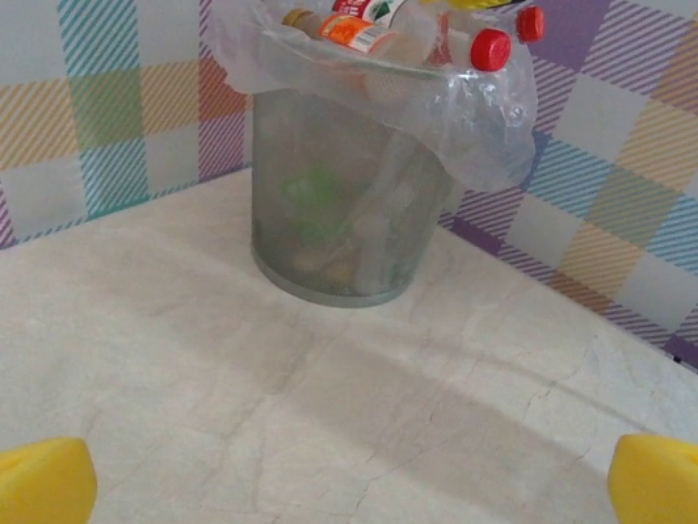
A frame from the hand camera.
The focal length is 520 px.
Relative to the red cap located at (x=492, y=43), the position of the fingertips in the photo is lower.
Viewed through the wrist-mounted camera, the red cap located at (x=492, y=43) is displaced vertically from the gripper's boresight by 54 mm up.
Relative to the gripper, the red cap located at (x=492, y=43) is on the right.
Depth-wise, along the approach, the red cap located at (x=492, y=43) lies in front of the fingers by 385 mm.
